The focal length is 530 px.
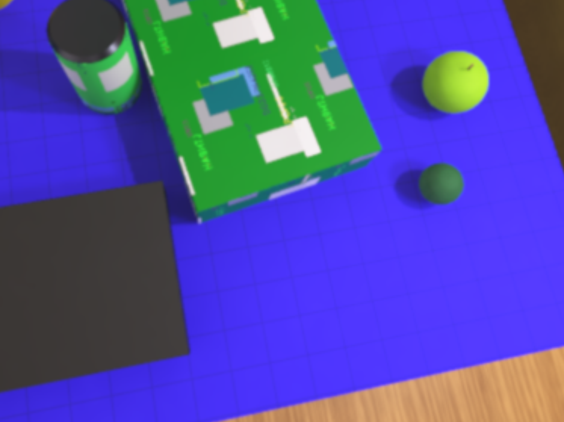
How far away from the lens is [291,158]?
49.5 centimetres

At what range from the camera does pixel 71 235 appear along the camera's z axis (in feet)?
1.539

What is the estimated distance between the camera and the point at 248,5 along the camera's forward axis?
522 millimetres

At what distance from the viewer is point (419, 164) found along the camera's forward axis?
574 mm

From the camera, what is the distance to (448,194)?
0.531m

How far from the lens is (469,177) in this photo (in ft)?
1.897

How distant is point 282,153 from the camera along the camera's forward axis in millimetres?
495

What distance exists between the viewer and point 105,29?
1.412ft

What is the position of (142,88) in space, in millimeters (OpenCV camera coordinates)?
(-148, -130, 552)

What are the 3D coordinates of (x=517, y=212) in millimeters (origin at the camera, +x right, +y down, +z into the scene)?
(246, 0, 577)

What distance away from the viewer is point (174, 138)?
0.485m
